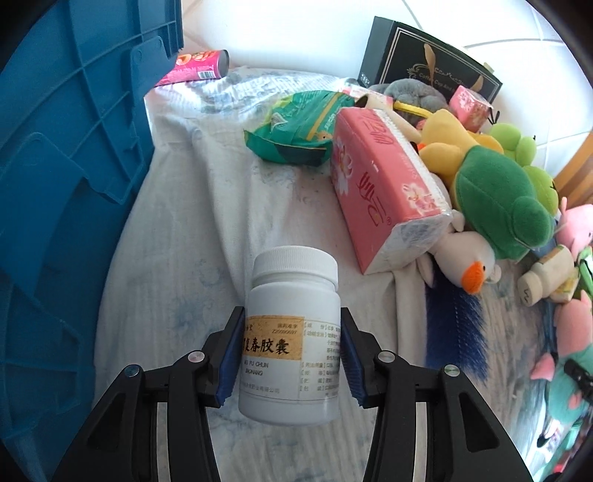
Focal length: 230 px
camera to the green snack bag distance pls
Don't guess: give None if it isn't shown.
Answer:
around 0.203 m
Please give distance of the surface at (327, 265) from the cloth-covered table at (193, 207). Don't guess: give None if it isn't shown.
Answer:
around 0.156 m
Can you see a white medicine bottle? True or false?
Answer:
true
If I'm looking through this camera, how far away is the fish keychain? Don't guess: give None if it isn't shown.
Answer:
None
